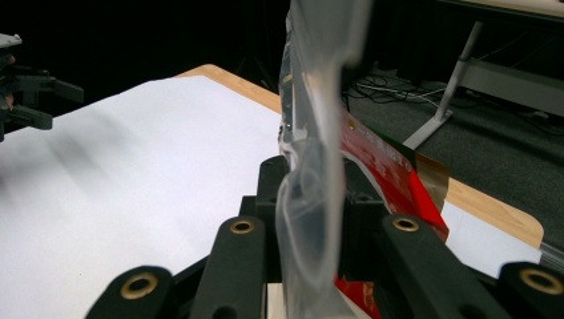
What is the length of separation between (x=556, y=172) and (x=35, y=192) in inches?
77.74

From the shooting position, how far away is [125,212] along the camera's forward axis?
0.406m

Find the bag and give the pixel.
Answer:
(313,219)

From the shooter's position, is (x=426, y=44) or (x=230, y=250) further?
(x=426, y=44)

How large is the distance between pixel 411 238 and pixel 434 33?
2.136m

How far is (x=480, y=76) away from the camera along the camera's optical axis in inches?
56.94

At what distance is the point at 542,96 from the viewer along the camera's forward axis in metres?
1.340

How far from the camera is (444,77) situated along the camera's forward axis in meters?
1.949

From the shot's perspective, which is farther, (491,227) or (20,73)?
(20,73)

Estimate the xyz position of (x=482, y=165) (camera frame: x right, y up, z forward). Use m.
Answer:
(1.010, -0.029, 1.446)

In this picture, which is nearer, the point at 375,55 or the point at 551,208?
the point at 551,208

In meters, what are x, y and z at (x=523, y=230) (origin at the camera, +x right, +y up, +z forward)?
(0.341, -0.100, 0.405)

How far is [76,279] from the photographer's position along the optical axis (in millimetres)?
335

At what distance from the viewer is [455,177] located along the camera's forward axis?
1.389 meters

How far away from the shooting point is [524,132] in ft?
5.390

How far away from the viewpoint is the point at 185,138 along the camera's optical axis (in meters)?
0.528

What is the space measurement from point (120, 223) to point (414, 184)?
1.267ft

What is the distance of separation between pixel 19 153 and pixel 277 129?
0.452m
